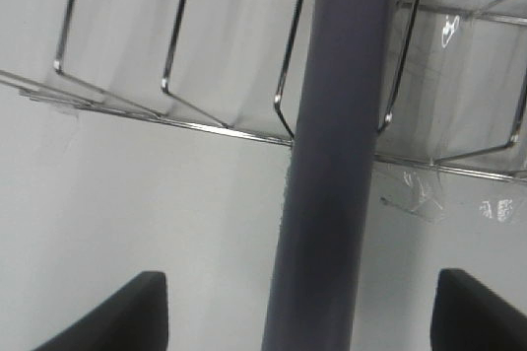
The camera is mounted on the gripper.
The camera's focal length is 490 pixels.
**How far back from the lens is the brush handle? Answer in centimetres.**
From where the picture was taken, the brush handle is about 17.7cm away.

**Does reaching the brush handle mean moving the hand left or right?**
Relative to my fingers, the brush handle is on my right.

